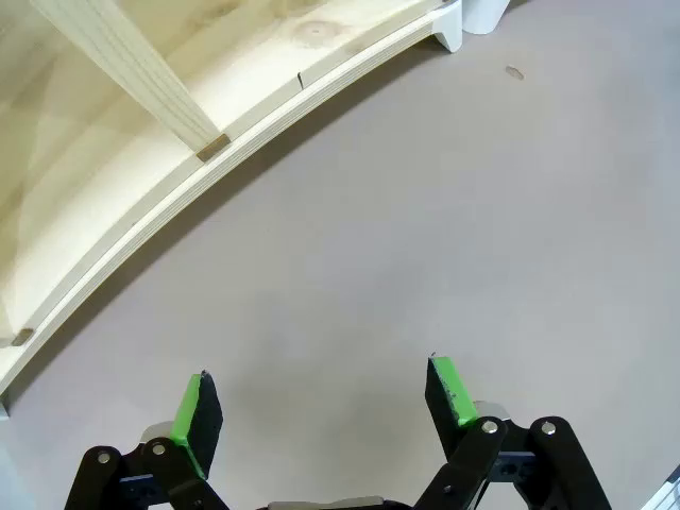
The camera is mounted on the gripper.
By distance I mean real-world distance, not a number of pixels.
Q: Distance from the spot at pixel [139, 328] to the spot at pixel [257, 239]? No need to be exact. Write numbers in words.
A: One hundred twelve millimetres
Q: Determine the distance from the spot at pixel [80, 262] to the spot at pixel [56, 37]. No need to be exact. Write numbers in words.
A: One hundred eighty-eight millimetres
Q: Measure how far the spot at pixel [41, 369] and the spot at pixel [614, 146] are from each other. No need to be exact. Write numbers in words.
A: Five hundred fifteen millimetres
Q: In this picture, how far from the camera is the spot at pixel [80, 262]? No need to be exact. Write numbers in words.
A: One hundred ninety-four millimetres
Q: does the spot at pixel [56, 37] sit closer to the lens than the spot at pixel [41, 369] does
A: Yes
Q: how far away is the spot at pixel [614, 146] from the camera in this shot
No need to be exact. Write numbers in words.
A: Two hundred thirty-nine millimetres
